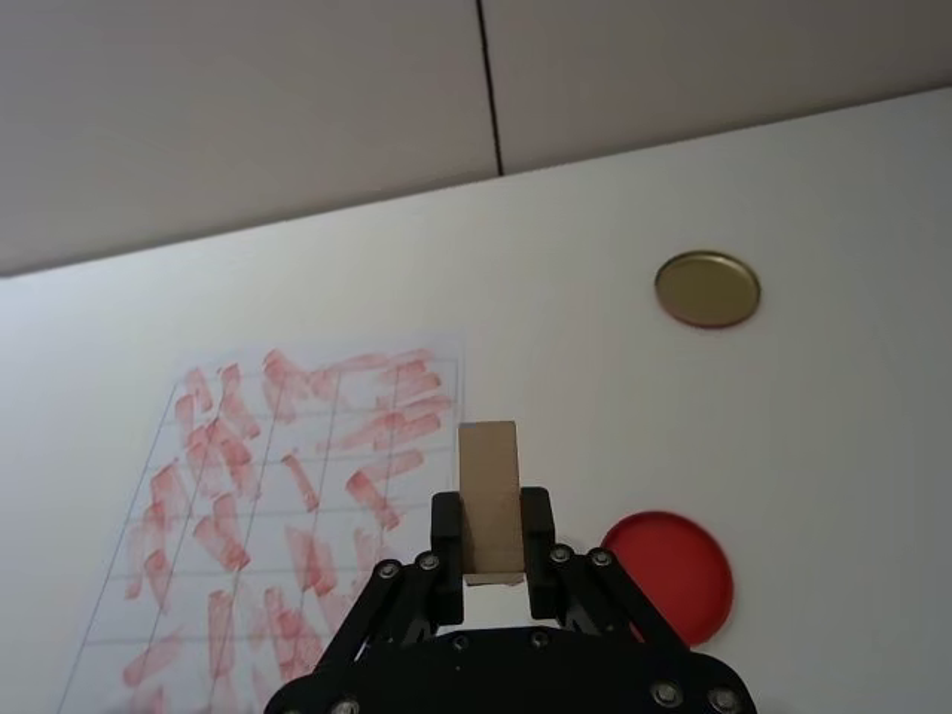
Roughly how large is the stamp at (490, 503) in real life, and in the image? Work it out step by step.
True size ≈ 4.2 cm
Edge pixels: (487, 421), (494, 581)
Size in pixels = sqrt((494 - 487)^2 + (581 - 421)^2) = 160 px
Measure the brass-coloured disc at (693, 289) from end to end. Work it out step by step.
True size ≈ 6.6 cm
Edge pixels: (655, 289), (760, 289)
Size in pixels = 760 - 655 = 105 px
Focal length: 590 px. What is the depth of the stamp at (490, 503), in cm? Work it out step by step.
Distance from the camera = focal length * true size / size in pixels = 590 * 4.2 / 160 = 15.5 cm
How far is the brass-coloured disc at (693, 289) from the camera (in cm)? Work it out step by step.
Distance from the camera = focal length * true size / size in pixels = 590 * 6.6 / 105 = 37.1 cm
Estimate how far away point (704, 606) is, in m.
0.272
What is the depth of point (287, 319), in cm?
42.5
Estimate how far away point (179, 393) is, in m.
0.396
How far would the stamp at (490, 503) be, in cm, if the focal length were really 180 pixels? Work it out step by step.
Distance from the camera = focal length * true size / size in pixels = 180 * 4.2 / 160 = 4.7 cm
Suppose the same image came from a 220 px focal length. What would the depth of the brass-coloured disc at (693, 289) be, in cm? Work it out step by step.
Distance from the camera = focal length * true size / size in pixels = 220 * 6.6 / 105 = 13.8 cm
